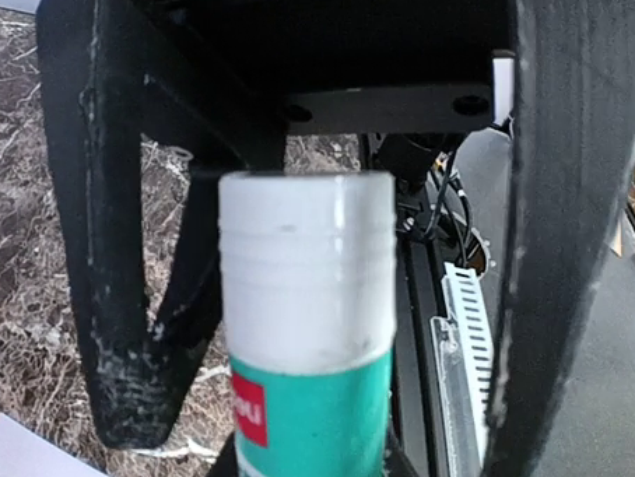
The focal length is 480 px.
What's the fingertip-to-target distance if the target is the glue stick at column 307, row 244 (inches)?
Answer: Roughly 2.4 in
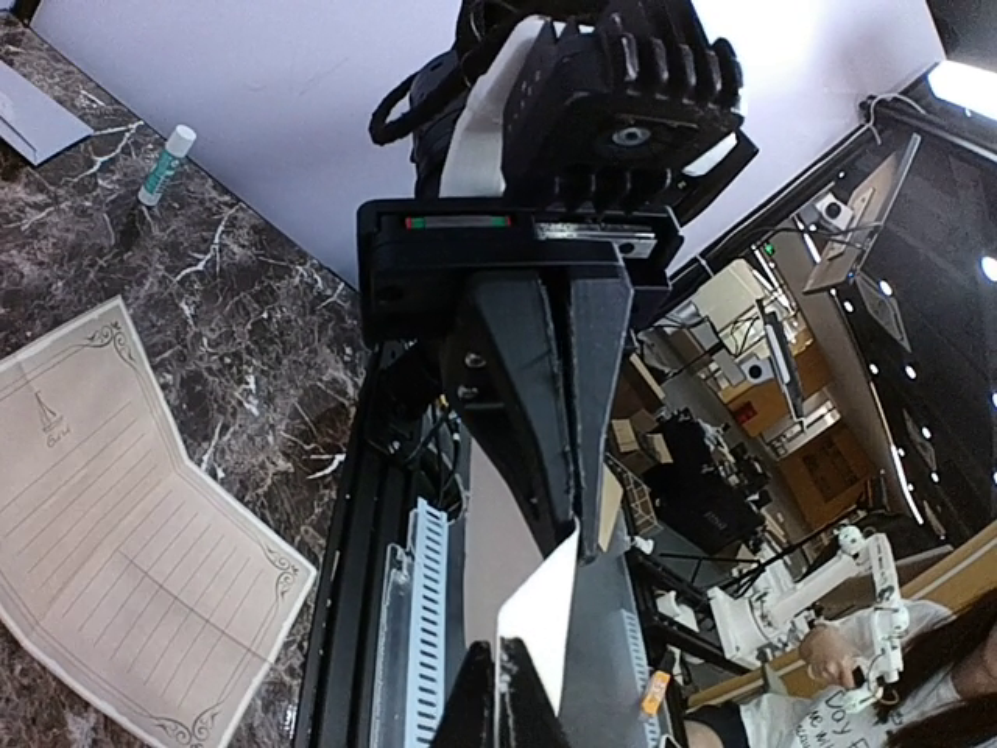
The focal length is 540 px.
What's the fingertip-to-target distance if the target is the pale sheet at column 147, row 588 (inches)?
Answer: Roughly 11.0 in
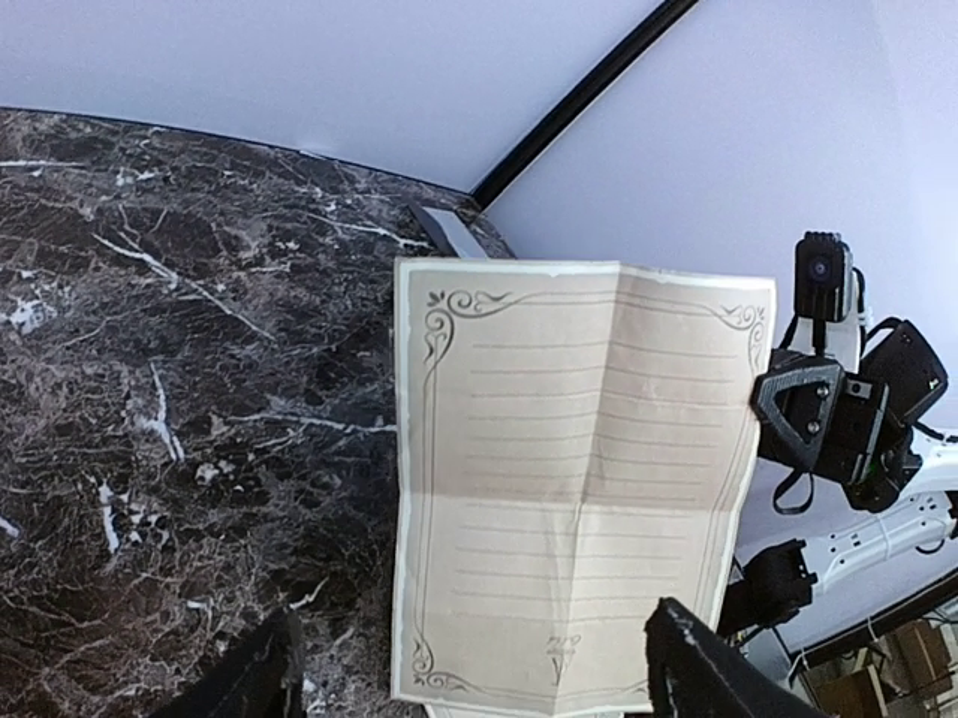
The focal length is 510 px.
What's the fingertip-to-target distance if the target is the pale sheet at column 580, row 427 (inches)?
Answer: Roughly 5.5 in
